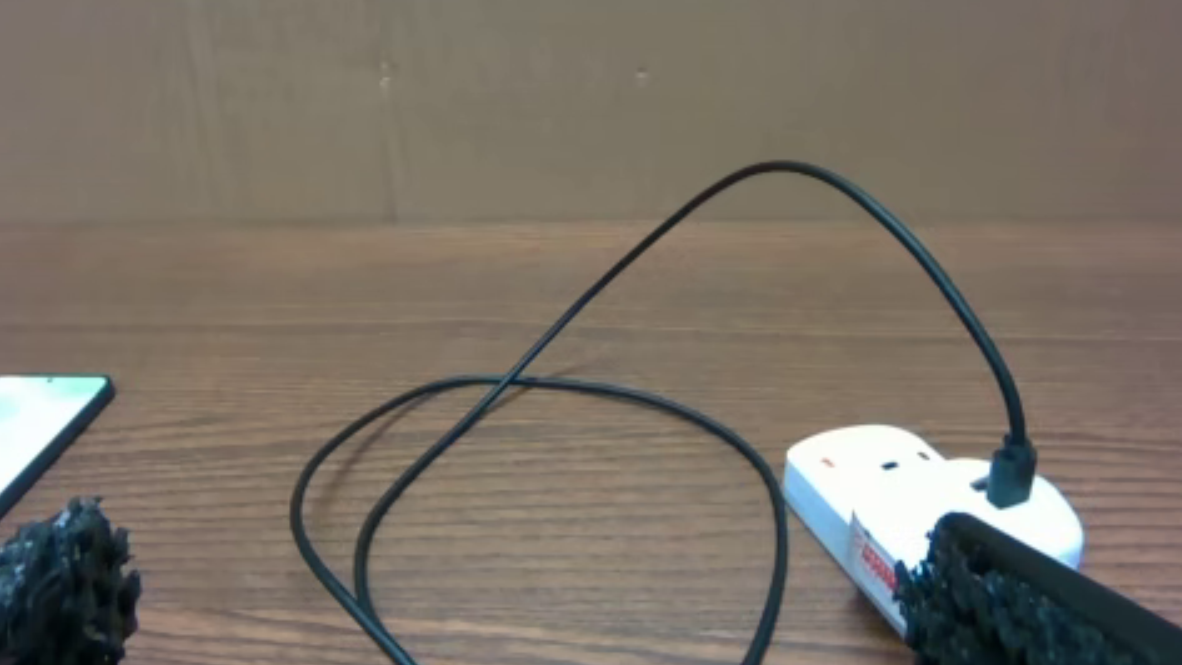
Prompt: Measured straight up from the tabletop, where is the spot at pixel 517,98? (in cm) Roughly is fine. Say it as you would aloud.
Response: Ten centimetres

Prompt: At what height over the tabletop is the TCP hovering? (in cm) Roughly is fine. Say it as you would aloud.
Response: Eighteen centimetres

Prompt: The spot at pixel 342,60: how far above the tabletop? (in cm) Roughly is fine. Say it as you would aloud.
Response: Thirteen centimetres

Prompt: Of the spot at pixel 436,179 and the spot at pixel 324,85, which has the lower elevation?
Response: The spot at pixel 436,179

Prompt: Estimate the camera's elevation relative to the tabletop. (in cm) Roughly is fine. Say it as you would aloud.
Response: Twenty-five centimetres

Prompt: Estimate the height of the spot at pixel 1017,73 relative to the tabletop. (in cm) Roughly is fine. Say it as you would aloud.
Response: Eleven centimetres

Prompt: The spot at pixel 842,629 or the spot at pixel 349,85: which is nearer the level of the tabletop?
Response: The spot at pixel 842,629

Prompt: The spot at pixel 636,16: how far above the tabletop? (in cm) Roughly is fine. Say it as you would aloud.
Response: Fifteen centimetres

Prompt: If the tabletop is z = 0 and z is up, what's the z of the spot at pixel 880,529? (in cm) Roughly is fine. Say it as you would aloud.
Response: Four centimetres

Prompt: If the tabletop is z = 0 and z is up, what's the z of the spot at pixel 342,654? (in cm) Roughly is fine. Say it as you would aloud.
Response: Zero centimetres

